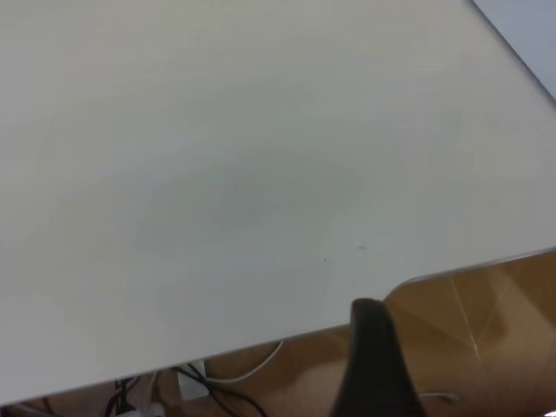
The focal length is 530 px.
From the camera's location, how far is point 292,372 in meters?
1.117

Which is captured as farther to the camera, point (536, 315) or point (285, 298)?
point (536, 315)

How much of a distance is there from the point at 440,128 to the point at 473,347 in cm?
80.0

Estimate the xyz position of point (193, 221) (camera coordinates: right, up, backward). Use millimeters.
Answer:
(-77, -5, -454)

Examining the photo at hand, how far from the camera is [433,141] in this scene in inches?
18.69

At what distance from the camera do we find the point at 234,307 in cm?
43.1

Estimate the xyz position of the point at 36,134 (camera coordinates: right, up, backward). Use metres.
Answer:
(-0.221, 0.072, -0.480)

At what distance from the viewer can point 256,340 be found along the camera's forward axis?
0.423 m

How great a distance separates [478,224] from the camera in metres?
0.451

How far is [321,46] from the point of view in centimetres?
50.5

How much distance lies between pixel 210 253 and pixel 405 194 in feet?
0.571

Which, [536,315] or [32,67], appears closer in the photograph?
[32,67]

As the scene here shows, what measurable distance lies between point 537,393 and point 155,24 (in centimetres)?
105.1

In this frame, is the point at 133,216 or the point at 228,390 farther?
the point at 228,390

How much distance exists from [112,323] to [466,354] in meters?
0.908

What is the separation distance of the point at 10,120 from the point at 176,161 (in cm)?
15.6

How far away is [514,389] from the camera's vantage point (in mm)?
1123

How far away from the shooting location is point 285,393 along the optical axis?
1.107 m

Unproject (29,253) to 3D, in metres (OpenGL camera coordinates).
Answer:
(-0.211, -0.032, -0.446)

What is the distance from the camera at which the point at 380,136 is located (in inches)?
18.76

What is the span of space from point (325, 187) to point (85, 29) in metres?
0.277
